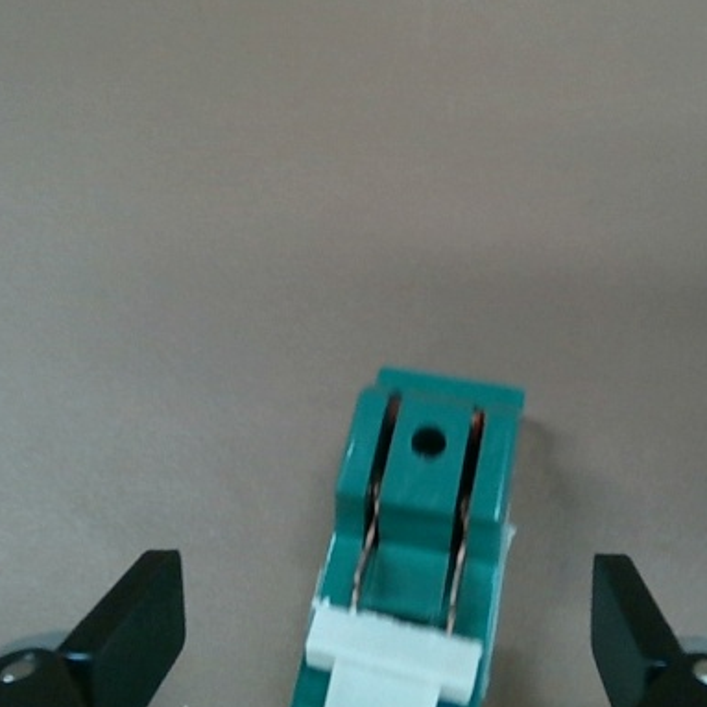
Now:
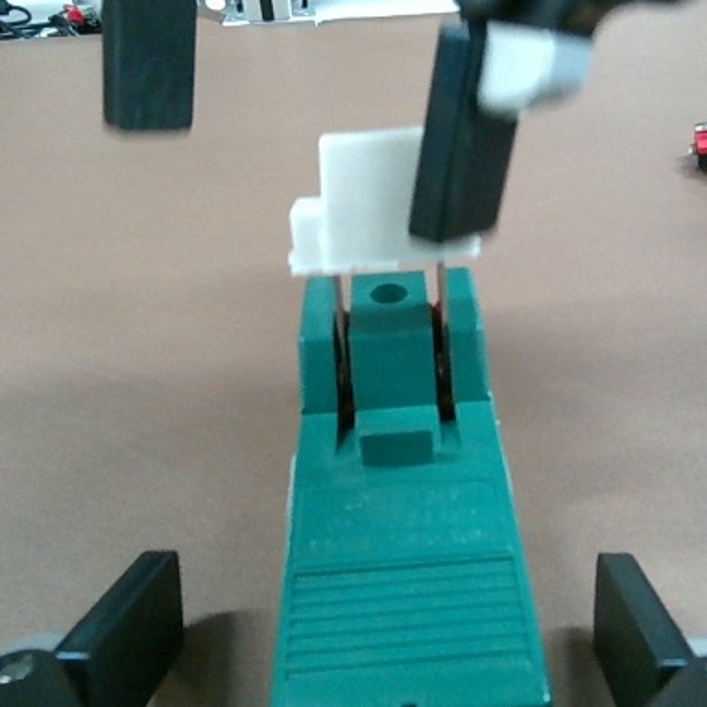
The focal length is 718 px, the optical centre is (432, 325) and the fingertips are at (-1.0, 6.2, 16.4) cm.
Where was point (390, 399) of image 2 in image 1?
[409, 543]
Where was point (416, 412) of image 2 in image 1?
[427, 565]
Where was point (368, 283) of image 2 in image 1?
[412, 420]
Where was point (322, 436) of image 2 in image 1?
[345, 563]
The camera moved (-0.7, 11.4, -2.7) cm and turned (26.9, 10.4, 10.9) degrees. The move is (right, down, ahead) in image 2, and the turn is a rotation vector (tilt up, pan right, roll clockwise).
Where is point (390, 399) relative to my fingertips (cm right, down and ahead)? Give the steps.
In image 1: (409, 543)
Lens distortion: small
With the camera's turn undone = (409, 543) rotated by (-26.9, -10.4, -10.9) degrees = (342, 1038)
Disparity in y = 1038 - 399 = 639 px
Pixels from centre = 1038 - 325 = 713 px
Depth = (focal length × move down - pixels from centre × move ahead) / disparity = (718 × 11.4 - 713 × (-2.7)) / 639 = (8185.2 - (-1925.1)) / 639 = 10110.3 / 639 = 15.8 cm
Right of the camera = (x - centre x) × depth / focal length = (390 - 432) × 15.8 / 718 = -0.9 cm
Down from the camera = (y - centre y) × depth / focal length = (399 - 325) × 15.8 / 718 = 1.6 cm
Offset = (right, down, depth) - fingertips = (-0.9, 1.6, 15.8) - (-1.0, 6.2, 16.4) = (0.1, -4.6, -0.6) cm
Between the fingers? no
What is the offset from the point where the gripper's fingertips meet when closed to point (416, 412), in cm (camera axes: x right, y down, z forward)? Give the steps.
In image 1: (427, 565)
Lens distortion: small
With the camera's turn undone = (427, 565) rotated by (-26.9, -10.4, -10.9) degrees = (372, 1069)
Disparity in y = 1069 - 412 = 657 px
Pixels from centre = 1069 - 325 = 744 px
Depth = (focal length × move down - pixels from centre × move ahead) / disparity = (718 × 11.4 - 744 × (-2.7)) / 657 = (8185.2 - (-2008.8)) / 657 = 10194 / 657 = 15.5 cm
Right of the camera = (x - centre x) × depth / focal length = (416 - 432) × 15.5 / 718 = -0.3 cm
Down from the camera = (y - centre y) × depth / focal length = (412 - 325) × 15.5 / 718 = 1.9 cm
Offset = (right, down, depth) - fingertips = (-0.3, 1.9, 15.5) - (-1.0, 6.2, 16.4) = (0.7, -4.3, -0.9) cm
Between the fingers? no
